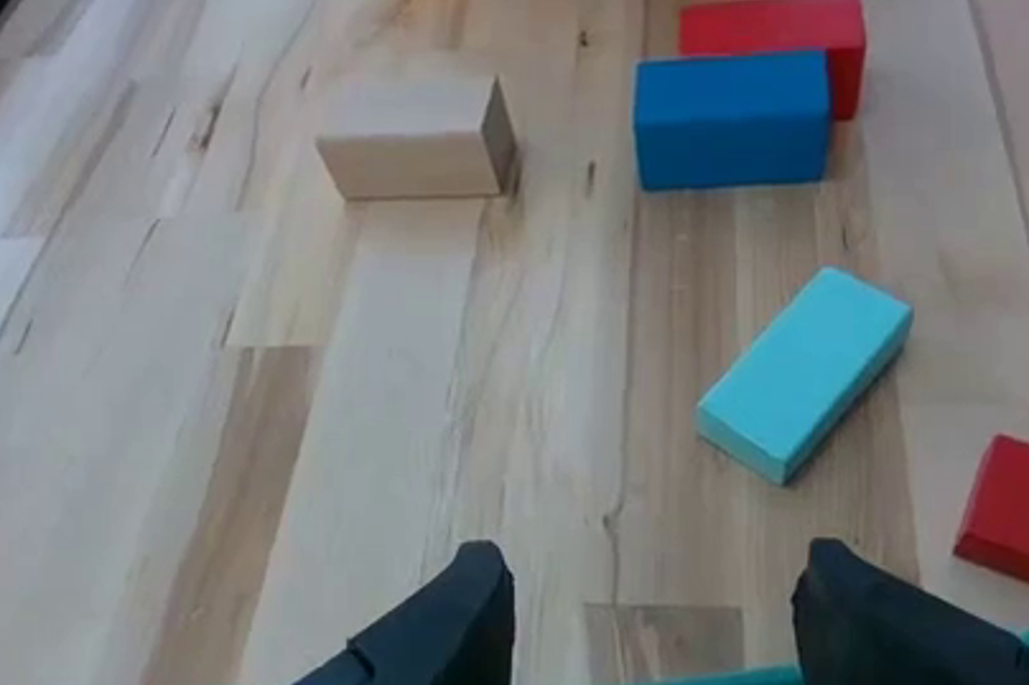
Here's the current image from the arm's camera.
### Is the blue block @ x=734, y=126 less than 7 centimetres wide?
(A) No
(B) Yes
B

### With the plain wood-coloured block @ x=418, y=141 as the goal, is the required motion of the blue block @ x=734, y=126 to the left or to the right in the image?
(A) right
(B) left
B

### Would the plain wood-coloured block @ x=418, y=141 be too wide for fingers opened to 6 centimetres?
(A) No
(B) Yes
A

